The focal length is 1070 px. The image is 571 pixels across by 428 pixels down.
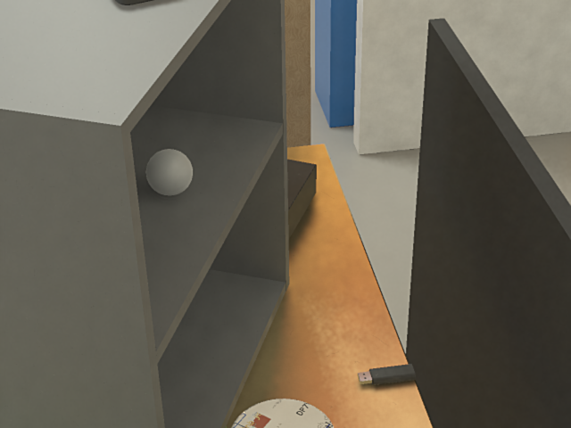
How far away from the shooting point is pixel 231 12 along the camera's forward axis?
968 millimetres

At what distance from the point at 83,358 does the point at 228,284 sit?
37.1cm

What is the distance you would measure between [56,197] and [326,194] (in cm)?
62.7

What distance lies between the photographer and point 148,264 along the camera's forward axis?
33.48 inches

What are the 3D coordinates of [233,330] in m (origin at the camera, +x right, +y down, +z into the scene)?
(-0.052, 0.117, 1.077)

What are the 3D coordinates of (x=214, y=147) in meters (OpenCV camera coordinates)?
(-0.065, -0.061, 0.988)

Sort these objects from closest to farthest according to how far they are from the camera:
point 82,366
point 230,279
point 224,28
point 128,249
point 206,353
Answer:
point 128,249, point 82,366, point 224,28, point 206,353, point 230,279

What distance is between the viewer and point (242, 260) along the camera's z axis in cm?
113.6

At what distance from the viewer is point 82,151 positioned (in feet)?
2.176

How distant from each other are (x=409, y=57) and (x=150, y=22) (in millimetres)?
1633

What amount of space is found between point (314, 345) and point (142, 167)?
25.9 centimetres

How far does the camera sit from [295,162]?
4.165 feet

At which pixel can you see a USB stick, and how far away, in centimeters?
[387, 374], 102.7 centimeters

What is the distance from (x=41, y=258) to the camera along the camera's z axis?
2.387 ft

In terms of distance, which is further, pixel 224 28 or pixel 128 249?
pixel 224 28

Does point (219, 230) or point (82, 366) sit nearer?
point (82, 366)

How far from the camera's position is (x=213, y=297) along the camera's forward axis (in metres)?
1.119

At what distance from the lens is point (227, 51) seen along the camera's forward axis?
39.08 inches
